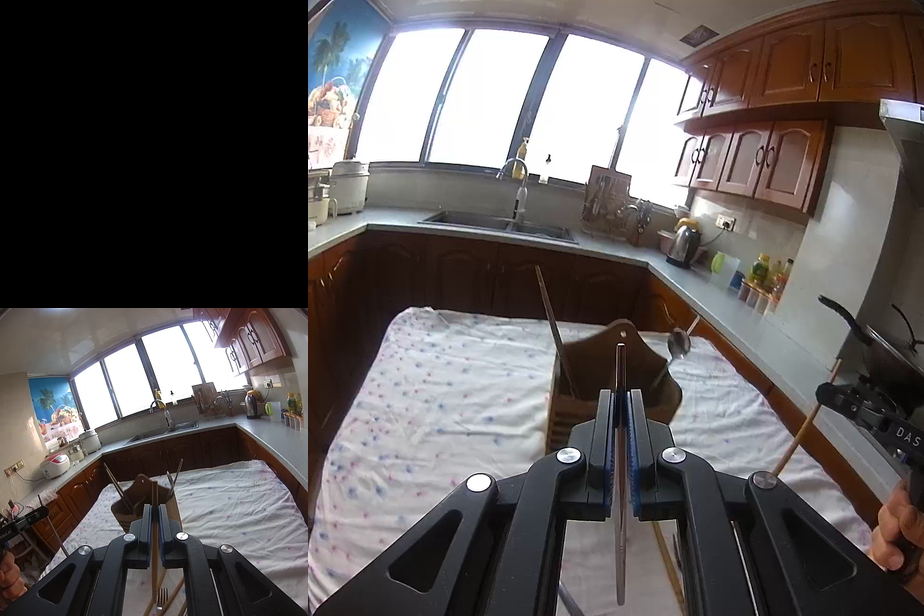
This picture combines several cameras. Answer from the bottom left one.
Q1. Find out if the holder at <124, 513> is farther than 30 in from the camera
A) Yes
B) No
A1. B

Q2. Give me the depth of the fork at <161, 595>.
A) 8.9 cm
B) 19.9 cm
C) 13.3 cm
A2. B

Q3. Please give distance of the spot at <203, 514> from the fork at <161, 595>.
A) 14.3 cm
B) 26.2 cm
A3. B

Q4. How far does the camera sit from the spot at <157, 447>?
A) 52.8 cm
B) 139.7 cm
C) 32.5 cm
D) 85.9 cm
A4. B

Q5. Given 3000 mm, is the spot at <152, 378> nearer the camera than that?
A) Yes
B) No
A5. A

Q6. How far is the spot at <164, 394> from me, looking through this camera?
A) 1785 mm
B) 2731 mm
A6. A

